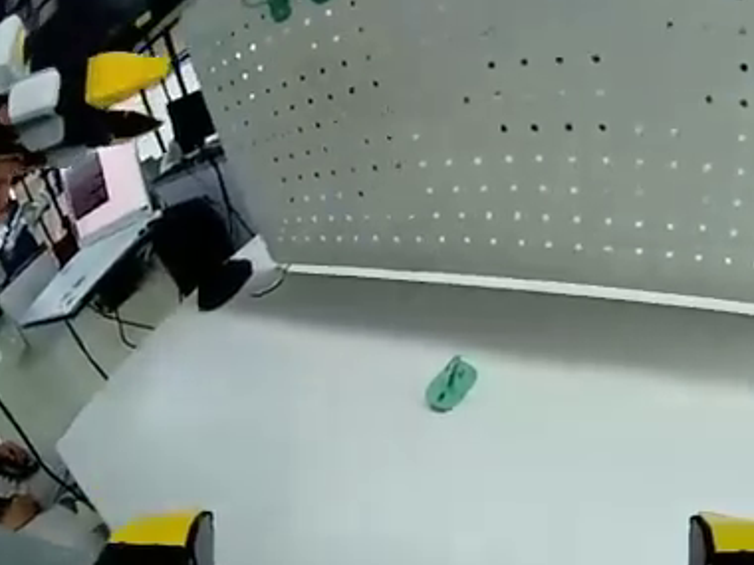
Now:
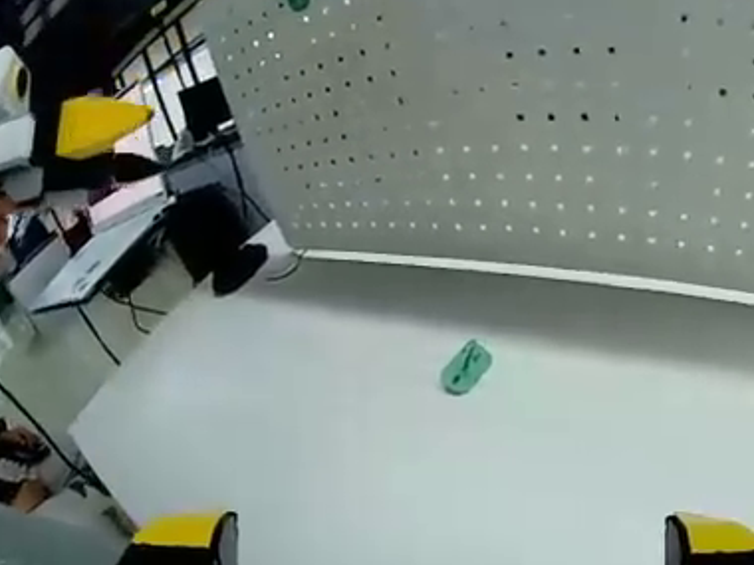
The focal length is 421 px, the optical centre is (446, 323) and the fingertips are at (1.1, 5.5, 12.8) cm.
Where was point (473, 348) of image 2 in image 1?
[458, 365]
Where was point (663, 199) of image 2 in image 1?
[650, 208]
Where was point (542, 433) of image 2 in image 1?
[530, 449]
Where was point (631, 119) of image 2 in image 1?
[617, 129]
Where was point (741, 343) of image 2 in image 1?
[733, 352]
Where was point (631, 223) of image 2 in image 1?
[618, 233]
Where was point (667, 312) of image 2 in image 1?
[657, 323]
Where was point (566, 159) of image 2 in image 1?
[551, 170]
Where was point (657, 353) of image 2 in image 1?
[647, 366]
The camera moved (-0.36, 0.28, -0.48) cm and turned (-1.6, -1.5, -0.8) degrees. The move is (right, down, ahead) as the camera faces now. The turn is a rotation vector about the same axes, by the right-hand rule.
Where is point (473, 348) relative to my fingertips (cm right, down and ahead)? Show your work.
Match in image 1: (458, 365)
Lens distortion: small
Without the rotation = (458, 365) rotated by (1.6, 1.5, 0.8) degrees = (468, 353)
Shift in x = 468 − 473 = -5 px, too small to triangulate
Estimated depth ≈ 32.0 cm
Right of the camera = (x − centre x) × depth ÷ focal length = (473 − 446) × 32.0 ÷ 421 = 2.1 cm
Down from the camera = (y − centre y) × depth ÷ focal length = (348 − 323) × 32.0 ÷ 421 = 1.9 cm
Offset = (right, down, depth) − fingertips = (2.1, 1.9, 32.0) − (1.1, 5.5, 12.8) = (1.0, -3.6, 19.2) cm
Between the fingers? no
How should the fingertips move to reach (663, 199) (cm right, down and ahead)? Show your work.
Match in image 1: (650, 208)
Lens distortion: too large to triangulate
Estimated depth ≈ 28.5 cm
Right of the camera ≈ 16.9 cm
Down from the camera ≈ -9.6 cm
Offset = (right, down, depth) − fingertips = (16.9, -9.6, 28.5) − (1.1, 5.5, 12.8) = (15.8, -15.1, 15.7) cm
Between the fingers? no
